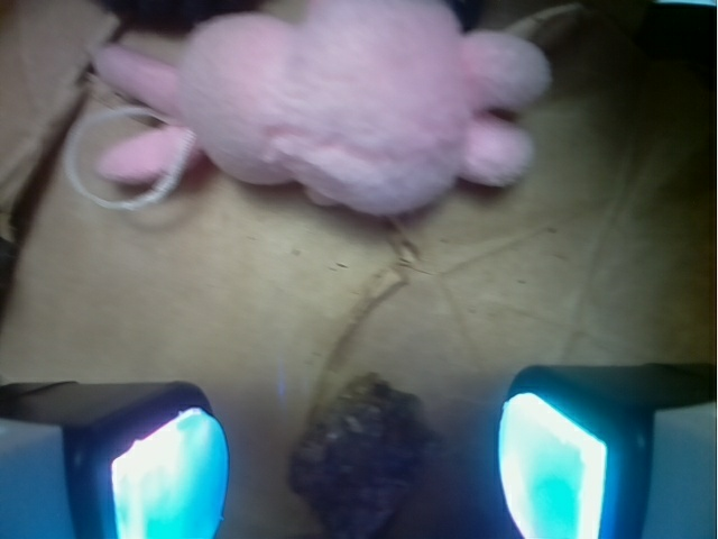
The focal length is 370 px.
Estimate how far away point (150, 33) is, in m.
0.105
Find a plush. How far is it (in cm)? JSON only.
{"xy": [367, 101], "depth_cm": 6.3}
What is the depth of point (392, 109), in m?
0.064
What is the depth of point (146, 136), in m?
0.093
